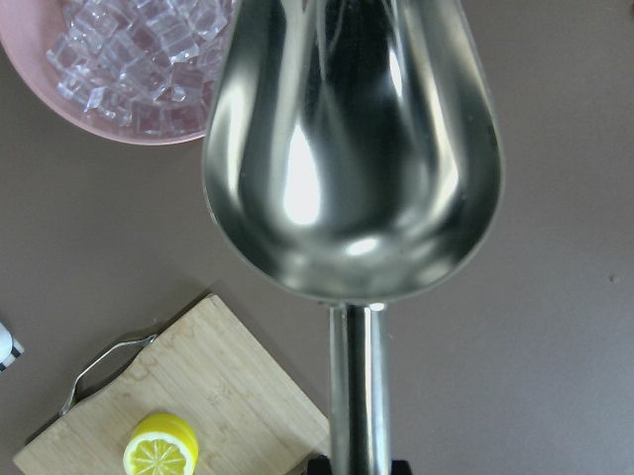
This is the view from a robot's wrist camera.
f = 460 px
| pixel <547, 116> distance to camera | 376 mm. |
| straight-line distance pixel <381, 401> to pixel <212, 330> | 279 mm. |
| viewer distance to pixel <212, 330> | 387 mm. |
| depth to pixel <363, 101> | 150 mm. |
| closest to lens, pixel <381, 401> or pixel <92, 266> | Pixel <381, 401>. |
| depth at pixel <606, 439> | 408 mm. |
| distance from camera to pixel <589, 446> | 409 mm. |
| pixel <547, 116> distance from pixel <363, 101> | 291 mm. |
